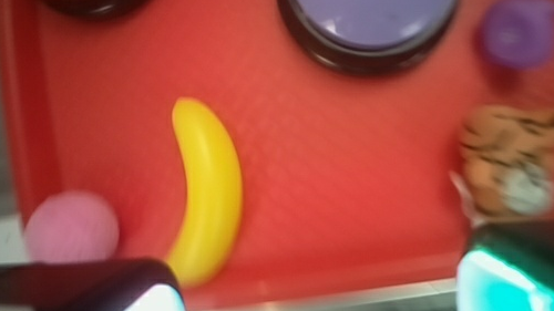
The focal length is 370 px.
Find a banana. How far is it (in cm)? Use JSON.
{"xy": [202, 248], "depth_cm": 16.5}
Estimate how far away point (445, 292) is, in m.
0.17
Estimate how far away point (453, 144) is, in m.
0.18
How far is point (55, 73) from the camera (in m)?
0.19
